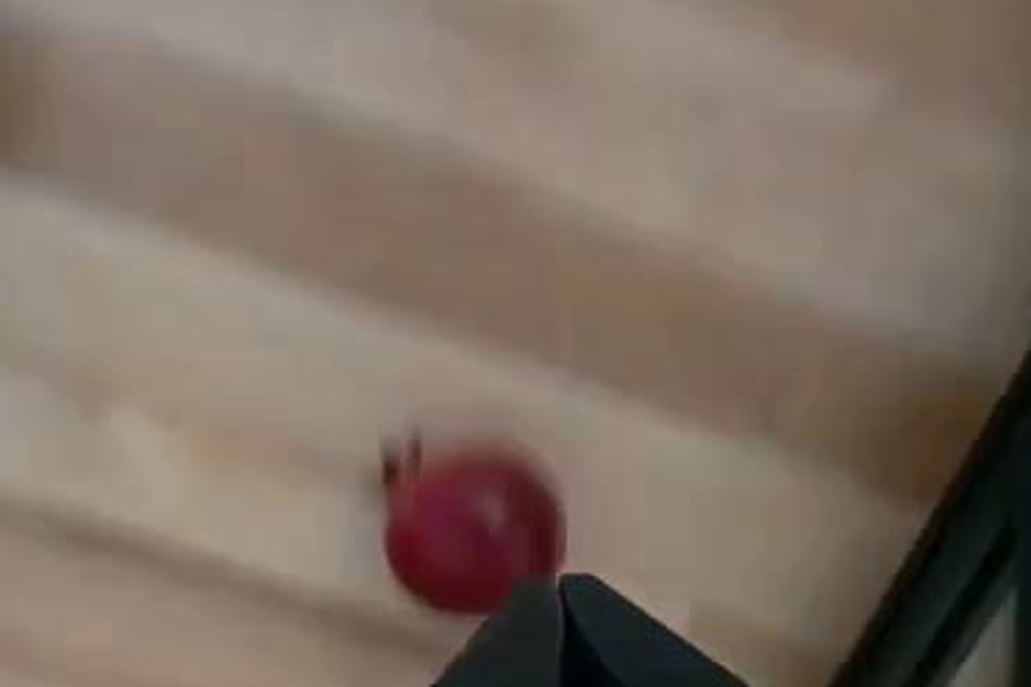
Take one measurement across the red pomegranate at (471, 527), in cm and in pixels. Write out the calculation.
Actual size: about 4.6 cm
Endpoints: (387, 527), (562, 527)
Apparent size = 562 - 387 = 175 px
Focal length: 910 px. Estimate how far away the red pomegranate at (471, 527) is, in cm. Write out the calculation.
Distance from the camera = focal length * actual size / apparent size = 910 * 4.6 / 175 = 23.9 cm
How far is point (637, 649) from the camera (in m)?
0.083
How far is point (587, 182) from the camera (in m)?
0.238
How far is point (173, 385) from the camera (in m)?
0.254
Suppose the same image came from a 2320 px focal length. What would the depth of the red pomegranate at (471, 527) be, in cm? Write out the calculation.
Distance from the camera = focal length * actual size / apparent size = 2320 * 4.6 / 175 = 61.0 cm
